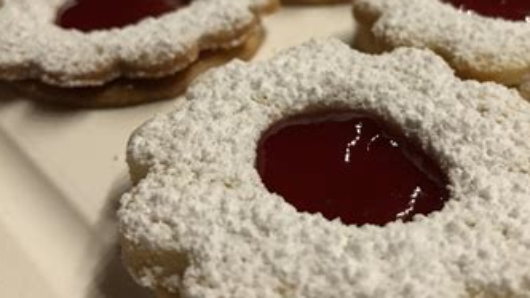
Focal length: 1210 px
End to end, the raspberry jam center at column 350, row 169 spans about 28 mm.
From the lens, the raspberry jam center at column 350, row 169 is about 172 mm away.
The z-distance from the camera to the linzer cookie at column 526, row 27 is 207 mm.
